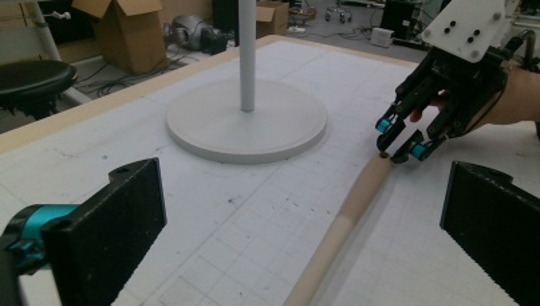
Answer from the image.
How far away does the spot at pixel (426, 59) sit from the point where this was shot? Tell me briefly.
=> About 1.0 ft.
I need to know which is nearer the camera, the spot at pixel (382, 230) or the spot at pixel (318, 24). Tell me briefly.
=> Pretty sure it's the spot at pixel (382, 230).
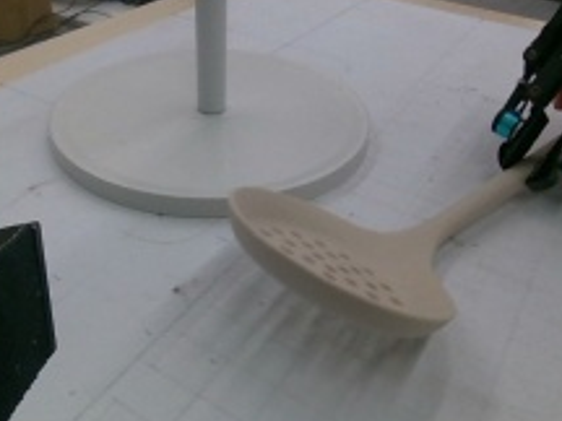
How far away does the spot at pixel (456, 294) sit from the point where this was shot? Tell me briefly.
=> About 0.9 ft.
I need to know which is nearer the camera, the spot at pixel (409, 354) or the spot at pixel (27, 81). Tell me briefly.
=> Pretty sure it's the spot at pixel (409, 354).
